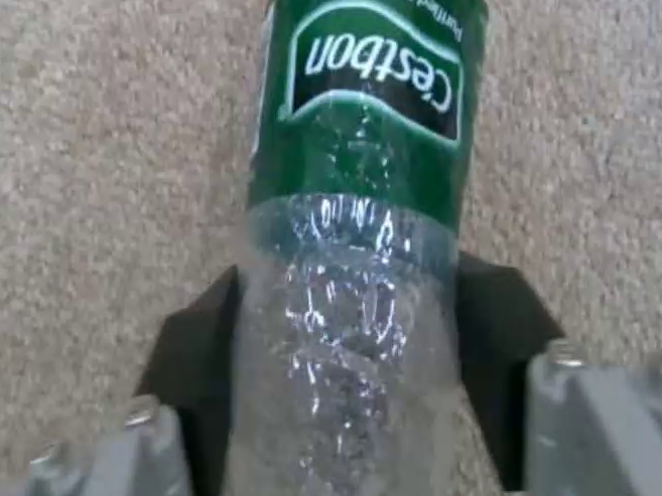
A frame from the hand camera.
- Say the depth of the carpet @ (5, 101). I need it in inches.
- 6.2 in
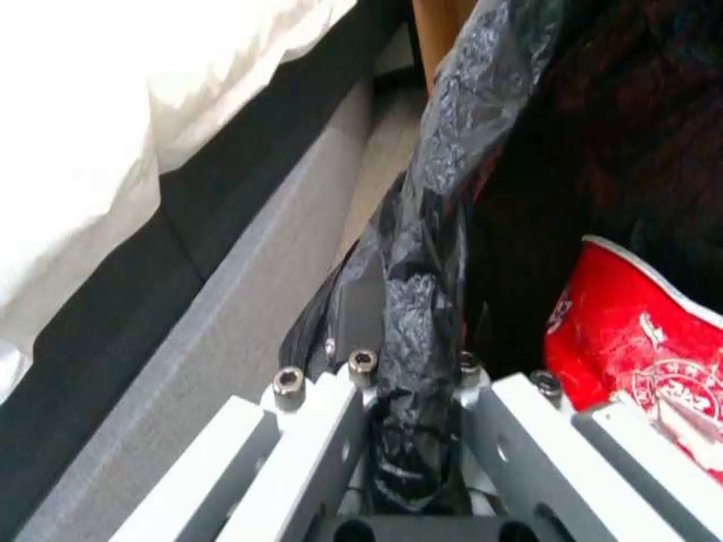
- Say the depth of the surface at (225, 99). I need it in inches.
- 17.6 in
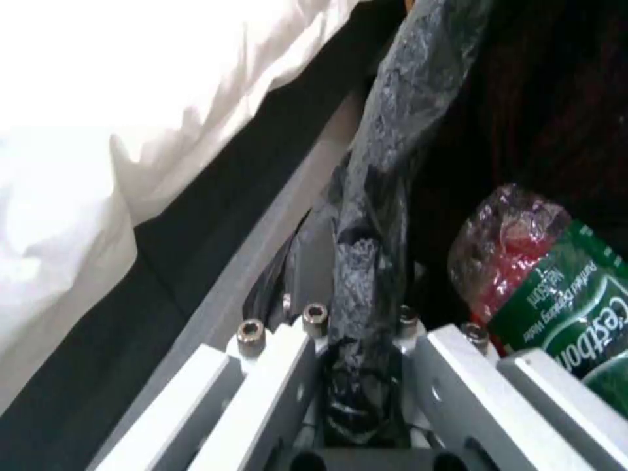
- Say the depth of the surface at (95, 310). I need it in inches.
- 12.8 in
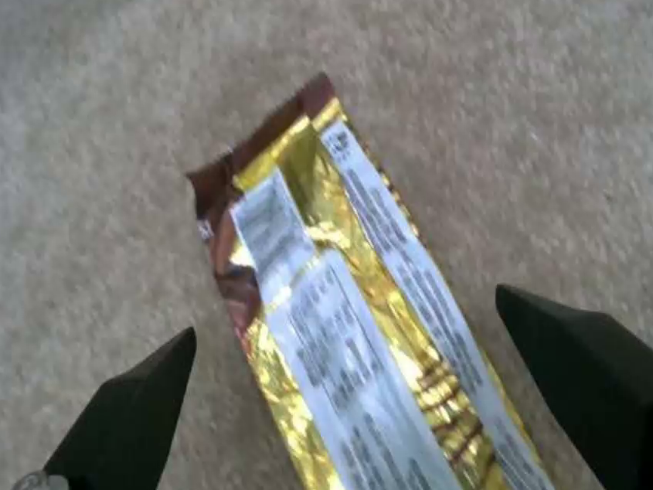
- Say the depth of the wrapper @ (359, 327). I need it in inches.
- 4.9 in
